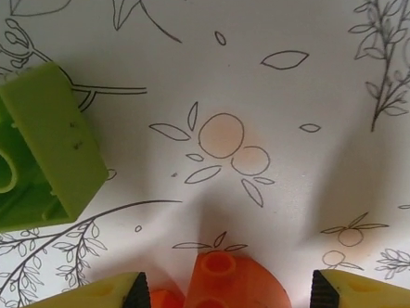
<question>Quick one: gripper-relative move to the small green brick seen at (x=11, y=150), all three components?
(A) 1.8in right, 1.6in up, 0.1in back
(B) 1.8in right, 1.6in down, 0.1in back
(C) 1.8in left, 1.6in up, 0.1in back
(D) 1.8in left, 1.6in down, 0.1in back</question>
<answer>(C)</answer>
